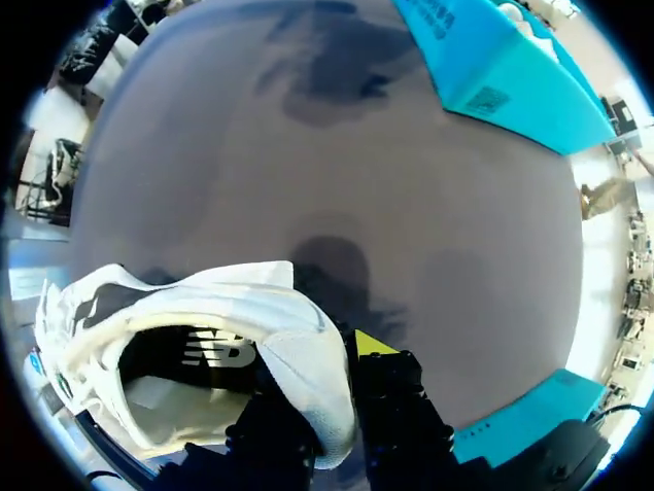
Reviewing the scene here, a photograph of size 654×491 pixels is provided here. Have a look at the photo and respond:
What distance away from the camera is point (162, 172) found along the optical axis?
0.181 metres

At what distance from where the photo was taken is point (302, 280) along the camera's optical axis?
0.583 ft

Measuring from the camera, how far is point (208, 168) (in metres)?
0.181

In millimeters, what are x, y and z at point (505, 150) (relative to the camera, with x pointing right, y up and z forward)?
(217, 121, 181)

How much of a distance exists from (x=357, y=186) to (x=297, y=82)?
0.139 meters

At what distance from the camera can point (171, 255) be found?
17.8 cm

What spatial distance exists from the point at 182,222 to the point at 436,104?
11.60 inches

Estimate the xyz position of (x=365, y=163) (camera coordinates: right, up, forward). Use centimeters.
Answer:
(3.3, 7.3, 18.0)

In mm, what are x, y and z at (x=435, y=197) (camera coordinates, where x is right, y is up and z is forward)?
(99, 46, 179)

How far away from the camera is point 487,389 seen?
17.3 centimetres

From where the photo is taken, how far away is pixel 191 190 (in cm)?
18.0

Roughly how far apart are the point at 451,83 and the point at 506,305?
0.252 metres

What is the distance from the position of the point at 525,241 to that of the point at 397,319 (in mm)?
190

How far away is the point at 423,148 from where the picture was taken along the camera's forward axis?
0.593 ft

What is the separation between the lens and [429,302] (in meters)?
0.177

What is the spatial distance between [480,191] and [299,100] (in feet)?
0.684

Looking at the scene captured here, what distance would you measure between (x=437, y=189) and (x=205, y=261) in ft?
0.738

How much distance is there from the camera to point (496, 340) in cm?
17.5
